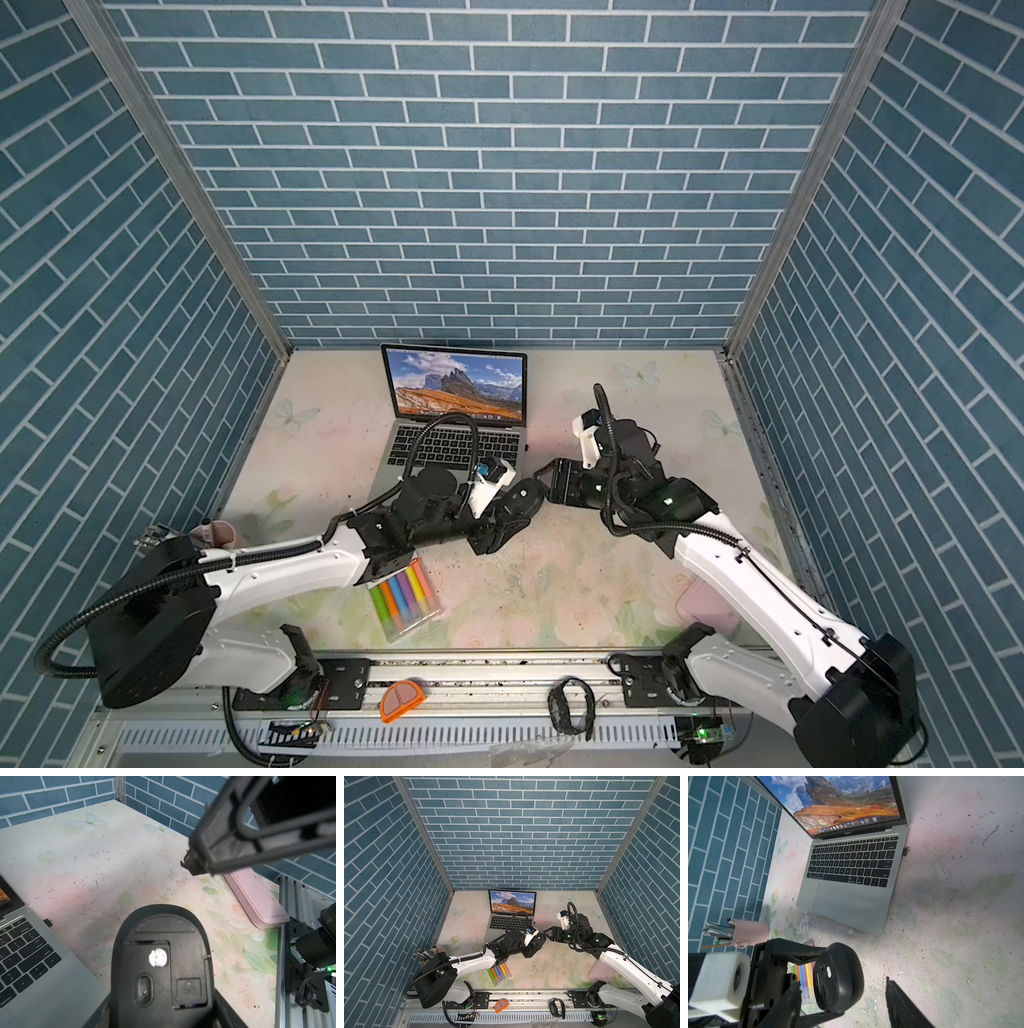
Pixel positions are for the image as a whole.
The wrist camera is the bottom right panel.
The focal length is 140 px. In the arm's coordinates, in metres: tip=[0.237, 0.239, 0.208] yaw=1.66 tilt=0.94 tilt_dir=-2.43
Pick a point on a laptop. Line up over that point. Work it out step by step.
Laptop: at (852, 907)
Where the gripper would land: (913, 962)
Gap right in the image: about -0.117 m
Gap up in the image: about 0.107 m
Image right, in the arm's axes = (cos(yaw), sin(yaw)) = (cos(1.66), sin(1.66)) = (-0.089, 0.996)
Image up, in the arm's axes = (-sin(yaw), cos(yaw)) = (-0.996, -0.089)
Move = gap right * image right + gap up * image up = -0.117 * (-0.089, 0.996) + 0.107 * (-0.996, -0.089) = (-0.096, -0.126) m
Goal = tip + move = (0.237, 0.239) + (-0.096, -0.126) = (0.141, 0.113) m
Length of the move = sqrt((-0.096)^2 + (-0.126)^2) = 0.158 m
Lined up before the move (within 0.02 m)? 0.158 >= 0.02, so no
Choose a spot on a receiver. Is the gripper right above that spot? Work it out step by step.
Receiver: at (906, 851)
Where the gripper would land: (913, 962)
Gap right in the image: about 0.010 m (measured in the arm's xy plane; from this camera angle, the point appears left of the landing spot)
Gap up in the image: about 0.194 m
Image right, in the arm's axes = (cos(yaw), sin(yaw)) = (cos(1.66), sin(1.66)) = (-0.089, 0.996)
Image up, in the arm's axes = (-sin(yaw), cos(yaw)) = (-0.996, -0.089)
Move = gap right * image right + gap up * image up = 0.010 * (-0.089, 0.996) + 0.194 * (-0.996, -0.089) = (-0.194, -0.007) m
Goal = tip + move = (0.237, 0.239) + (-0.194, -0.007) = (0.043, 0.232) m
Length of the move = sqrt((-0.194)^2 + (-0.007)^2) = 0.194 m
Lined up (within 0.02 m)? 0.194 >= 0.02, so no
